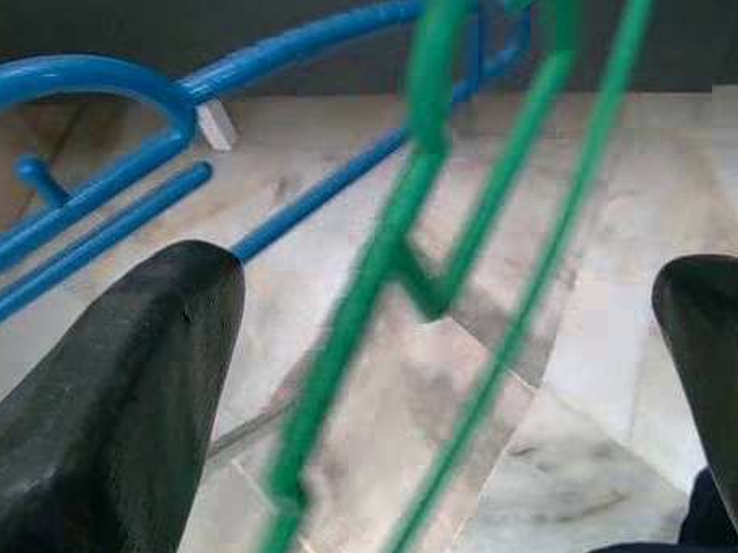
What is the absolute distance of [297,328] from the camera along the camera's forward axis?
963 millimetres

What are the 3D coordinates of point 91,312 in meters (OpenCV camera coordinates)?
(-0.031, 0.004, 0.075)

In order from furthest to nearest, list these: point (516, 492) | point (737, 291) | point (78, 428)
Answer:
1. point (516, 492)
2. point (737, 291)
3. point (78, 428)

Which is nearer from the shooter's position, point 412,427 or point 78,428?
point 78,428

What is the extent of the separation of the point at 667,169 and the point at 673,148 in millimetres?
45

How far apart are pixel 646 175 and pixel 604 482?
0.47 metres

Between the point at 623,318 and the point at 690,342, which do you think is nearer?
the point at 690,342

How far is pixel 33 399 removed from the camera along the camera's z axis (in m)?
0.06

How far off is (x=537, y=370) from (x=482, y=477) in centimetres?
15.5

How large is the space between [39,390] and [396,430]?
32.27 inches

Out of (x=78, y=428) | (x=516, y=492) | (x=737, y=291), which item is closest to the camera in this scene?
(x=78, y=428)

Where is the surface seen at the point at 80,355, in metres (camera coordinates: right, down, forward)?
(-0.029, 0.008, 0.067)

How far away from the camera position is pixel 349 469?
2.781 feet

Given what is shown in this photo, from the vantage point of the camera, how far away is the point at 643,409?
804 mm

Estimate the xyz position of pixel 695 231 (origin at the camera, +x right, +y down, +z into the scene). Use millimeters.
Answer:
(468, -64, 907)

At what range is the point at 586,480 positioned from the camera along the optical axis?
779 millimetres

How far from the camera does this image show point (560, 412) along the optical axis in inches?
32.42

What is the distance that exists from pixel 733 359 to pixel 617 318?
843 millimetres

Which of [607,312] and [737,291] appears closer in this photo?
[737,291]

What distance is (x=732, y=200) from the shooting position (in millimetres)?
919

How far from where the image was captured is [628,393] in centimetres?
81.8

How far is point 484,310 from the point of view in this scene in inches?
35.91

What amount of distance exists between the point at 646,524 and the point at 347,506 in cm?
35.0
